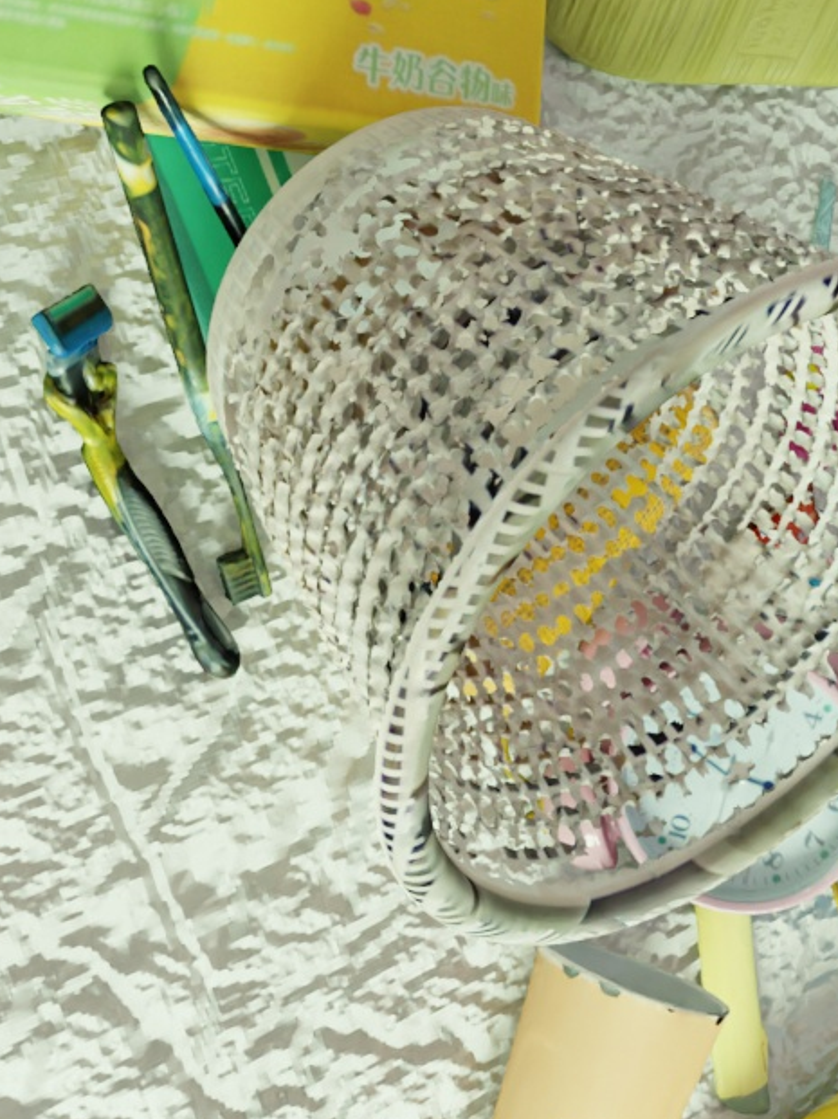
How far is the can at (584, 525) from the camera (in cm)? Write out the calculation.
Edges: (708, 388), (461, 704)
Real size parallel to the image plane: about 15.2 cm
Apparent size = sqrt((708 - 461)^2 + (704 - 388)^2) = 401 px
Focal length: about 1650 px
Depth = focal length * real size / apparent size = 1650 * 15.2 / 401 = 62.5 cm
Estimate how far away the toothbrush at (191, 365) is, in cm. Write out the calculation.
Edges: (128, 101), (258, 595)
Real size parallel to the image plane: about 16.5 cm
Apparent size = sqrt((258 - 128)^2 + (595 - 101)^2) = 511 px
Depth = focal length * real size / apparent size = 1650 * 16.5 / 511 = 53.3 cm
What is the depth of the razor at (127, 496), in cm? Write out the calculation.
Edges: (68, 294), (212, 676)
Real size parallel to the image plane: about 13.8 cm
Apparent size = sqrt((212 - 68)^2 + (676 - 294)^2) = 408 px
Depth = focal length * real size / apparent size = 1650 * 13.8 / 408 = 55.8 cm
